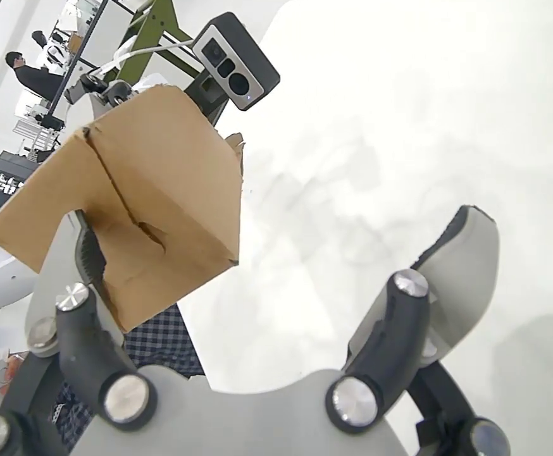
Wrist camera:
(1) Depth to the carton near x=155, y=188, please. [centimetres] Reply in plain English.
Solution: It's about 11.4 cm away.
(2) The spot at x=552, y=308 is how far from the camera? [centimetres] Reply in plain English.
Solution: The depth is 21.3 cm.
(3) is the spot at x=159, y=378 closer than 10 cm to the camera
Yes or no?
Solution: yes
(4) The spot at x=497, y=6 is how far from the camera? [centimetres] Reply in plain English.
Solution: Maybe 27.5 cm.
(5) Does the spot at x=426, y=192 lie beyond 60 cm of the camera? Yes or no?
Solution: no
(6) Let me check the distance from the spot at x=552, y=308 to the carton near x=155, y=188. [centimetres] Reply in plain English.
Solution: ~26.7 cm
